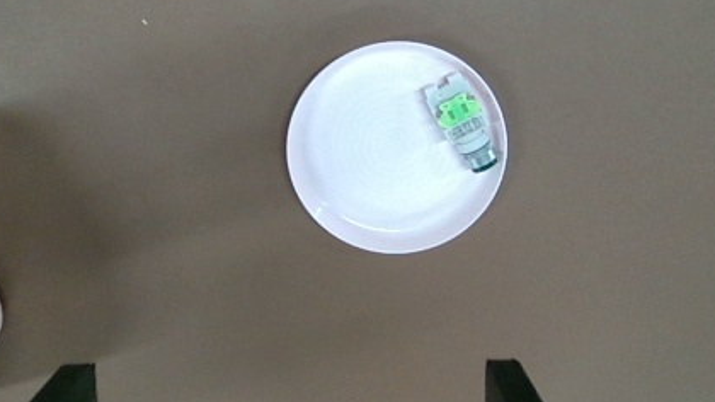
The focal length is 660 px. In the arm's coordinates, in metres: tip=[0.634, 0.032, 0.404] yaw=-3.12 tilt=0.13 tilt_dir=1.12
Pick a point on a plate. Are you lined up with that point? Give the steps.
Plate: at (378, 174)
Going straight down, the gripper lands at: (346, 93)
Gap right in the image ≈ 0.026 m
Gap up in the image ≈ -0.071 m
Image right, in the arm's axes = (cos(yaw), sin(yaw)) = (cos(-3.12), sin(-3.12)) = (-1.000, -0.022)
Image up, in the arm's axes = (-sin(yaw), cos(yaw)) = (0.022, -1.000)
Move = gap right * image right + gap up * image up = 0.026 * (-1.000, -0.022) + (-0.071) * (0.022, -1.000) = (-0.028, 0.070) m
Goal = tip + move = (0.634, 0.032) + (-0.028, 0.070) = (0.606, 0.102) m
Length of the move = sqrt((-0.028)^2 + 0.070^2) = 0.075 m
Lined up (within 0.02 m)? 0.075 >= 0.02, so no
